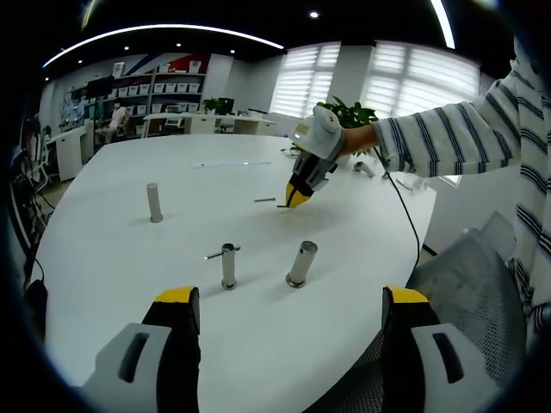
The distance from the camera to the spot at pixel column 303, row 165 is 0.34m.
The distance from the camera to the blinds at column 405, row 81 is 1.66m.
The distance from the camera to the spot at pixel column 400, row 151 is 0.25m.
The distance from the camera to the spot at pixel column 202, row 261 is 0.22m.
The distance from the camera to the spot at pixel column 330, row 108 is 0.81m.
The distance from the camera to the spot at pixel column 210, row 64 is 3.51m.
